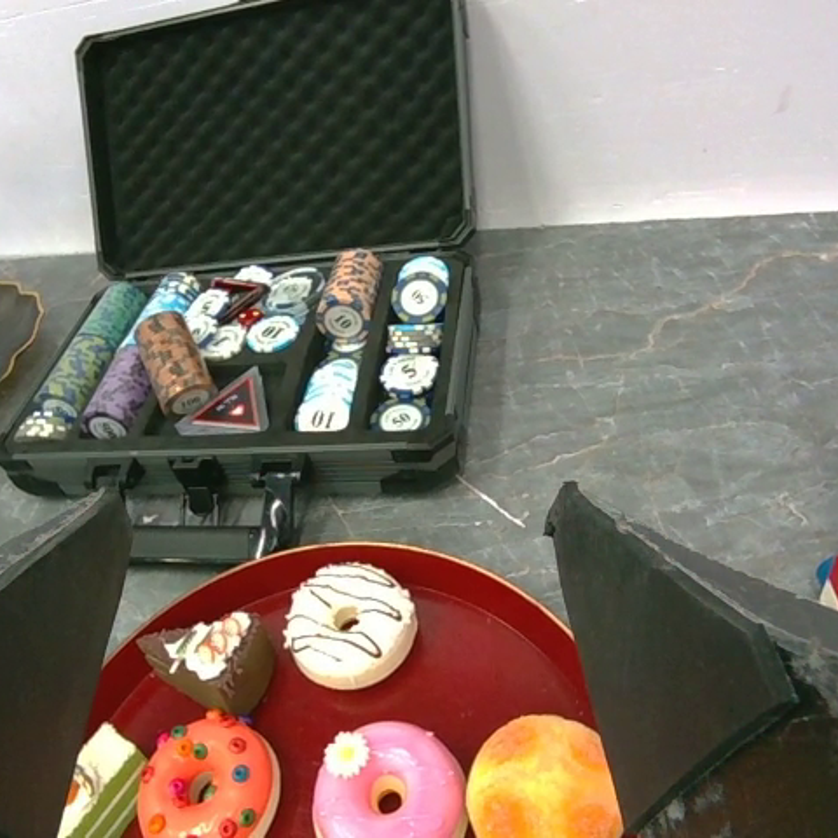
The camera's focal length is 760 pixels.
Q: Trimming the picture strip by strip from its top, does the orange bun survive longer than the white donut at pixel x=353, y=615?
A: Yes.
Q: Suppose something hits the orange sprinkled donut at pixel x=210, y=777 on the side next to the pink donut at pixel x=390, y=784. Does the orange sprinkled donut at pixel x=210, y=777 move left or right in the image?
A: Left.
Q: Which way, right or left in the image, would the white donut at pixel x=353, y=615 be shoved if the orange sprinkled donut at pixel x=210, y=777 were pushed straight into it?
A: Right.
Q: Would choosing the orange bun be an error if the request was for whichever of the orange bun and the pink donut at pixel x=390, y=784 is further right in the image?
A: No.
